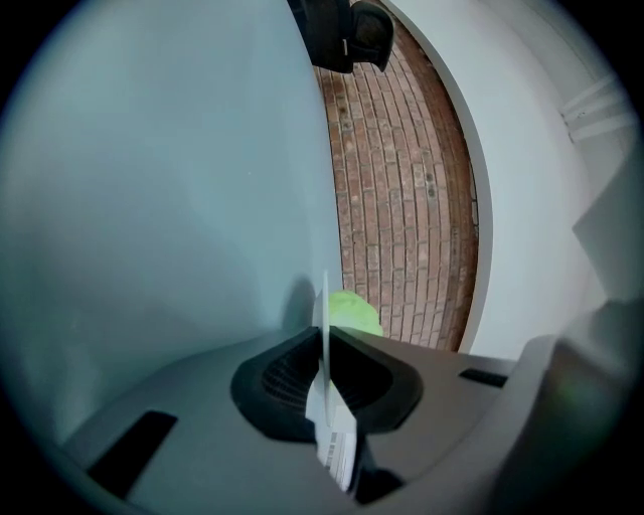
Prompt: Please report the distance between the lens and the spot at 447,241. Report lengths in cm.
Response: Close to 56.9 centimeters.

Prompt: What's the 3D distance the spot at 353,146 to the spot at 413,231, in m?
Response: roughly 0.456 meters

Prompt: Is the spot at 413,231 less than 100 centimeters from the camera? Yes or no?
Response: Yes

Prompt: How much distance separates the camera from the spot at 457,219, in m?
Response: Looks like 0.543 meters.

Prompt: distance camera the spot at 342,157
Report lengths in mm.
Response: Estimated at 593 millimeters.

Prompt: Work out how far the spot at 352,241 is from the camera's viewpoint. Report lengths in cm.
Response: The spot at 352,241 sits about 64.6 centimeters away.

